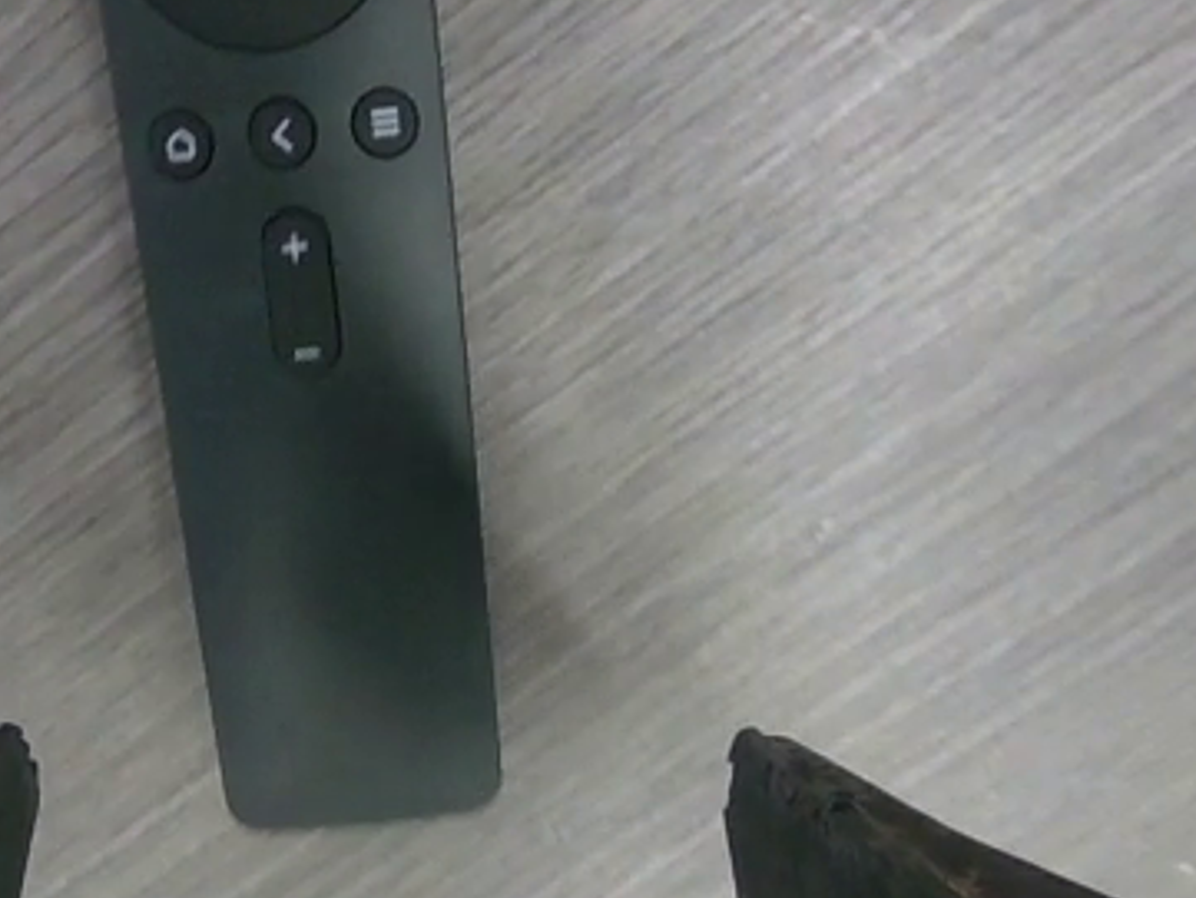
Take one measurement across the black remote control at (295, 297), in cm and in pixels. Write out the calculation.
Physical span ≈ 3.7 cm
Edge pixels: (149, 312), (459, 282)
Span in pixels = √((459 − 149)² + (312 − 282)²) = 311 px
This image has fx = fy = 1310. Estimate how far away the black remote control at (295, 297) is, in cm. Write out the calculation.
Distance = focal length × physical span / span in pixels = 1310 × 3.7 / 311 = 15.6 cm
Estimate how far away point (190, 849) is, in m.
0.194
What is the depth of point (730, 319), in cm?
16.9
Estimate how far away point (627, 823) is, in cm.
19.3
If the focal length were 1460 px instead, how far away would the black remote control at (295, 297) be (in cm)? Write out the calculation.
Distance = focal length × physical span / span in pixels = 1460 × 3.7 / 311 = 17.4 cm
